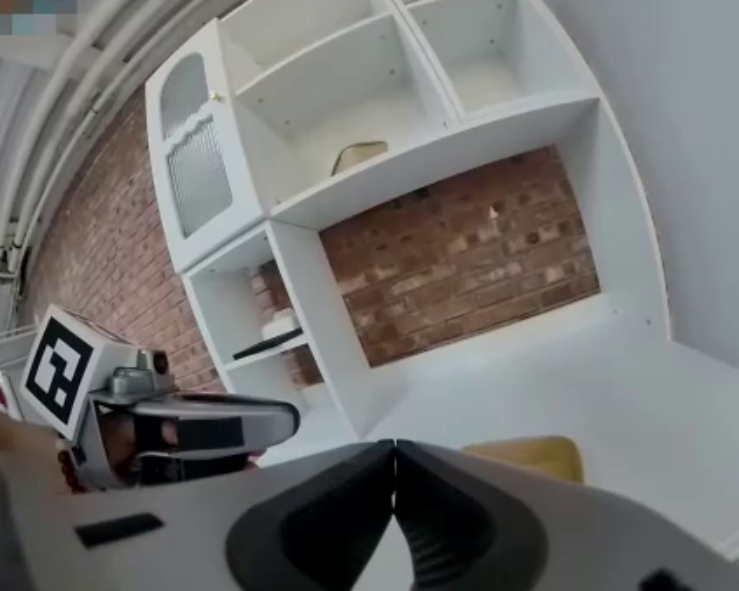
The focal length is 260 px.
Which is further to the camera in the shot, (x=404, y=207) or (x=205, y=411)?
(x=404, y=207)

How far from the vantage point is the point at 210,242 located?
54.1 centimetres

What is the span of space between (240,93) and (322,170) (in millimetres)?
290

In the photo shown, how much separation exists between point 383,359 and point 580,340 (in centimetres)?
57.4

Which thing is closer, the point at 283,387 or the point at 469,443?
the point at 469,443

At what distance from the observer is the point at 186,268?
57.9 cm

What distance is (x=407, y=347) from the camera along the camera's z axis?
803 mm

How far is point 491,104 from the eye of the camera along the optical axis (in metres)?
0.584

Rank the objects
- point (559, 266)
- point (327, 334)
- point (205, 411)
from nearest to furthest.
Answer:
point (205, 411), point (327, 334), point (559, 266)

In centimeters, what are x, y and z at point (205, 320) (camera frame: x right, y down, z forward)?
(-40.1, 5.7, 59.2)

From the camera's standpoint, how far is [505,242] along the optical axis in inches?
27.51

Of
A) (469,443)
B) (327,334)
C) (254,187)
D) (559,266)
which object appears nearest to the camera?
(469,443)

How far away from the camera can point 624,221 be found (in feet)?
1.309

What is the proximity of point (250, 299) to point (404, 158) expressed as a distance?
0.590 meters

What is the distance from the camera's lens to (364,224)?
31.09 inches

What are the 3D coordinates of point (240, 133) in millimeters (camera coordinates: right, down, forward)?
(-278, -343, 493)

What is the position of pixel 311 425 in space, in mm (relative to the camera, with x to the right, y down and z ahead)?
(-162, 353, 666)

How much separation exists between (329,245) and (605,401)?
0.794m

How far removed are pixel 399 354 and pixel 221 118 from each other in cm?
78.9

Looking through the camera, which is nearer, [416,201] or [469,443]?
[469,443]

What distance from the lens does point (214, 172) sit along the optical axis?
526 mm

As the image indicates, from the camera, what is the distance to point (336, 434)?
1.904 ft

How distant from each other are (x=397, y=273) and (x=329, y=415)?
455 mm
